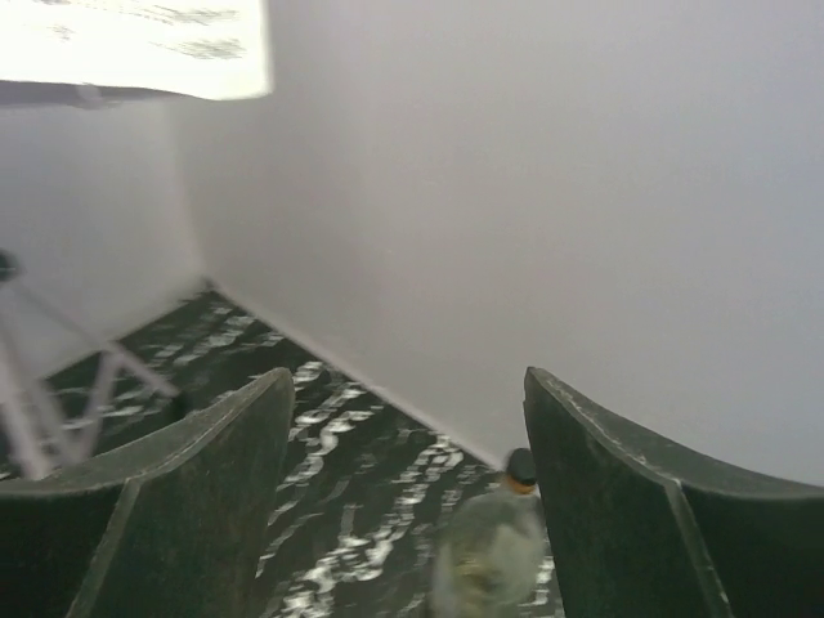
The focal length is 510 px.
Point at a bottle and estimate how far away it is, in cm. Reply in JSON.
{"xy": [491, 547], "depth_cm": 42.2}
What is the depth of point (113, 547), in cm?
6.1
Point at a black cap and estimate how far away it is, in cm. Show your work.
Pixel: (519, 464)
Endpoints: (521, 448), (521, 483)
Span in pixels = 483 − 448 = 35 px
True span ≈ 2.6 cm
Depth = focal length × true span / span in pixels = 510 × 2.6 / 35 = 37.9 cm
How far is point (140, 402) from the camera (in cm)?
69.5
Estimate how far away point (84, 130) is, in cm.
66.8
